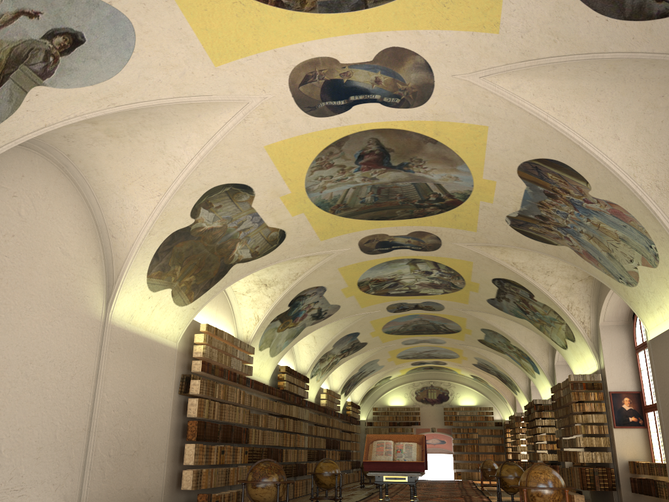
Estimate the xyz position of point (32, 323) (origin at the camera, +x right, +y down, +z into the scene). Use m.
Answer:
(-5.05, 1.02, 9.69)

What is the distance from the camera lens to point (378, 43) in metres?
8.81

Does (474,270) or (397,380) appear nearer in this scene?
(474,270)

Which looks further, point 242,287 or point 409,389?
point 409,389

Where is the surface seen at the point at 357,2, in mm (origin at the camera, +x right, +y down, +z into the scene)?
(312, -3605, 8027)

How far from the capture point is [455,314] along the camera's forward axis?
2479cm

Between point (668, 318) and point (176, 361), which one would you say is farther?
point (176, 361)

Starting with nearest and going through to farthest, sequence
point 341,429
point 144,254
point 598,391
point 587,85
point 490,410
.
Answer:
point 587,85
point 144,254
point 598,391
point 341,429
point 490,410

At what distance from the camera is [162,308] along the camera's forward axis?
1355 cm

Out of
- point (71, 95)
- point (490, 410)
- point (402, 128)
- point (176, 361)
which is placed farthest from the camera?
point (490, 410)

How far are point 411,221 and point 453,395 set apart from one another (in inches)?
1151

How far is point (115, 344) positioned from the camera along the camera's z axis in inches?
470

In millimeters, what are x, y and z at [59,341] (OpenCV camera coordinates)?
(-4914, 1408, 10336)

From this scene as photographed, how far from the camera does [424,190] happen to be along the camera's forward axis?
1358 cm

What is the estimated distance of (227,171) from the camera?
11.6 m

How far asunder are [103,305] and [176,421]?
4.35 metres

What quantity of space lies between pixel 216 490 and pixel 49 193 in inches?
410

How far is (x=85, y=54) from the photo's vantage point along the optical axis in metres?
7.82

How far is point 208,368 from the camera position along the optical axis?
1519 centimetres

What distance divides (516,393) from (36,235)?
99.1 feet

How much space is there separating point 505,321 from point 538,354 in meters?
2.22

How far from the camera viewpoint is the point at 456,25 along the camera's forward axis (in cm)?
821

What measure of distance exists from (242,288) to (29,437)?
9320mm
